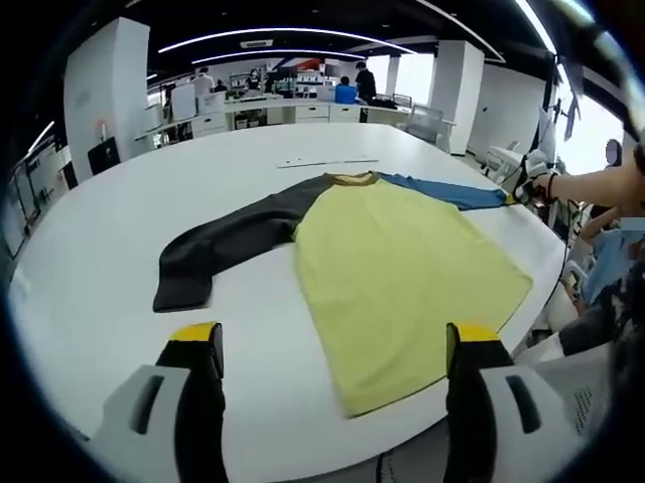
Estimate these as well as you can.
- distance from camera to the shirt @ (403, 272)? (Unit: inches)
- In this image, the depth of the shirt @ (403, 272) is roughly 11in.
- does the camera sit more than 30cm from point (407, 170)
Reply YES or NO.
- YES.
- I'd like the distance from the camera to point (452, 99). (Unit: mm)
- In this image, the depth of point (452, 99) is roughly 3158mm.
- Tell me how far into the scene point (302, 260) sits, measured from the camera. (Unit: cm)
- Point (302, 260) is at a depth of 27cm.
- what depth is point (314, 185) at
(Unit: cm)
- Point (314, 185) is at a depth of 43cm.
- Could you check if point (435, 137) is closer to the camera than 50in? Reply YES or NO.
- NO.
